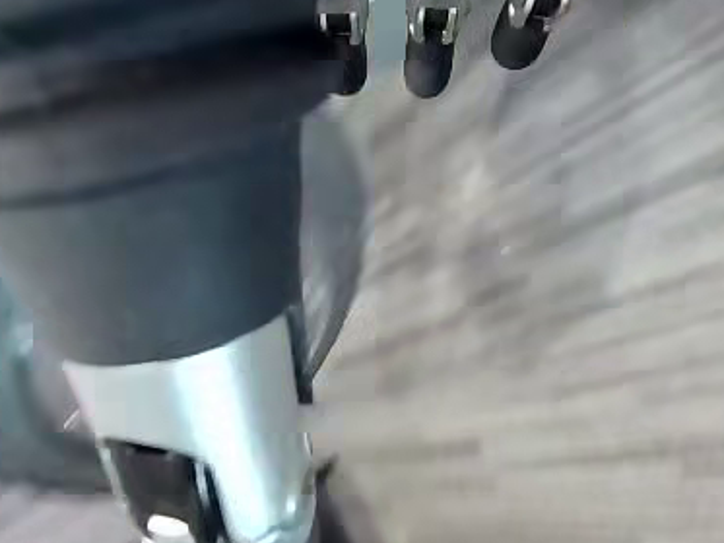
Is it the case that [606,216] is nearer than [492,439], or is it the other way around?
[606,216]

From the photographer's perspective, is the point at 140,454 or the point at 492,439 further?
the point at 492,439

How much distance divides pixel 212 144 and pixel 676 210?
0.714m

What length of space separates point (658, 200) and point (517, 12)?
1.897ft

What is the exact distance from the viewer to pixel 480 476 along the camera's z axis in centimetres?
110.4

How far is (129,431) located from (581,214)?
2.434ft

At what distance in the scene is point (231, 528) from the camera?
0.255 feet

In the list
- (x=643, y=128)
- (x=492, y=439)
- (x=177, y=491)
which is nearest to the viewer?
(x=177, y=491)

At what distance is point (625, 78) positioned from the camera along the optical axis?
0.634 meters

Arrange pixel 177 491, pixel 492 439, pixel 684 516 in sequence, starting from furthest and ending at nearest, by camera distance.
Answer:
pixel 492 439, pixel 684 516, pixel 177 491

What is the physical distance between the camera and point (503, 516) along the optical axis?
1.107m

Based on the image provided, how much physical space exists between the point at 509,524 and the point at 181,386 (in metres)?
1.170

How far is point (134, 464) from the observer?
74 mm

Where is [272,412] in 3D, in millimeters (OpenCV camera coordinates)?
(-11, 17, 72)

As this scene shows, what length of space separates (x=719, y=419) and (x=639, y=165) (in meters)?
0.333

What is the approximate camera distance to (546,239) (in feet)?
2.595

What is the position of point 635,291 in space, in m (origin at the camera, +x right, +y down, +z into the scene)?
(0.341, 0.024, 0.735)

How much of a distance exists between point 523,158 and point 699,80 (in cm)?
22.4

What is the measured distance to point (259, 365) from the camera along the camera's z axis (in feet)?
0.221

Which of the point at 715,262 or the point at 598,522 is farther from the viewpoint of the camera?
the point at 598,522

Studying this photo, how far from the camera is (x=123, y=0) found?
43mm

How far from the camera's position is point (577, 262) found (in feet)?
2.533

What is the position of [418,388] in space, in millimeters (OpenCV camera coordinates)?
(107, 222, 1130)
